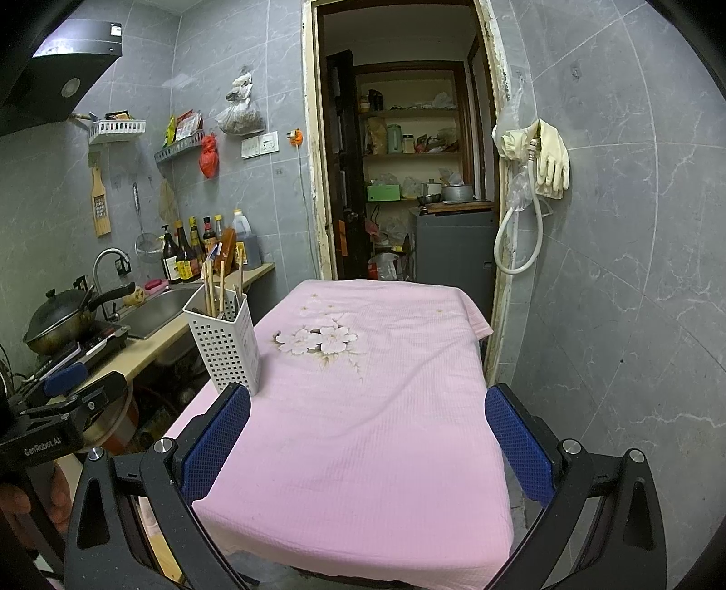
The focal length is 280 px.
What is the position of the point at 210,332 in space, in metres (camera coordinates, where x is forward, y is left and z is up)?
(0.362, 0.225, -0.038)

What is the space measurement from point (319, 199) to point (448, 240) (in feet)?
2.215

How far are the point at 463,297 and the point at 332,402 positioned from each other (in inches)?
19.94

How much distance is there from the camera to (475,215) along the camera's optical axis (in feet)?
4.154

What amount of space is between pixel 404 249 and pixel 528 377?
135.3 cm

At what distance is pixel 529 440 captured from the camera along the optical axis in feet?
0.226

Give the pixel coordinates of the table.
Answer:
(363, 454)

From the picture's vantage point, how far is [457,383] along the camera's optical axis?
41.6 centimetres

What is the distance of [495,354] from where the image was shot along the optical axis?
1.149 meters

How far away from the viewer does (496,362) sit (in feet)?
3.777

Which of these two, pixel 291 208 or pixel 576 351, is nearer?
pixel 576 351

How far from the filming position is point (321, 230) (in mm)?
1061

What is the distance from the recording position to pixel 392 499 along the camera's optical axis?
250 millimetres

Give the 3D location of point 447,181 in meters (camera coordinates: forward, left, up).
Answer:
(2.040, -0.668, 1.011)

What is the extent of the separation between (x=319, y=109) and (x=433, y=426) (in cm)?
109.5

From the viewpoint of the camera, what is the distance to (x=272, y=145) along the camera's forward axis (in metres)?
0.922

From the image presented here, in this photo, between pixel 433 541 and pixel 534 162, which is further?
pixel 534 162

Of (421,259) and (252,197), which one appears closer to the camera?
(252,197)
